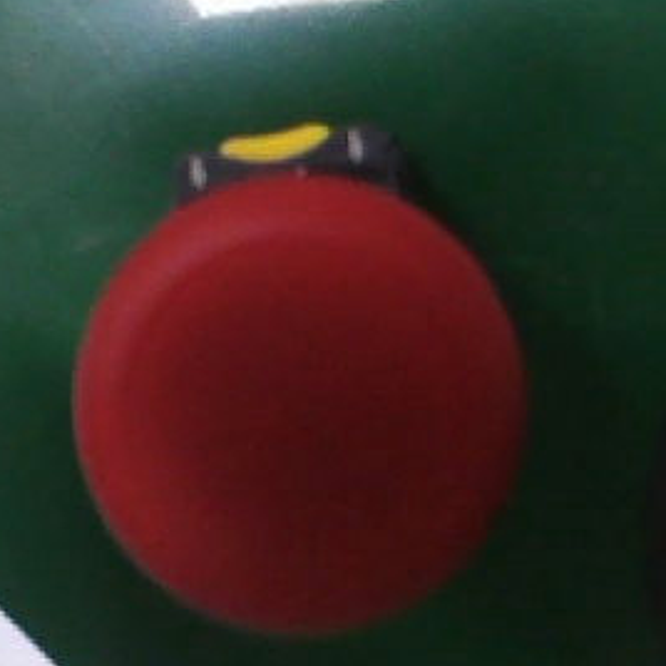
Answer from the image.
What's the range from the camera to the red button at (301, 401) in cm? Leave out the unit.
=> 11.1
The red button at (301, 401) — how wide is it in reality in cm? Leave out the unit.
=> 4.3
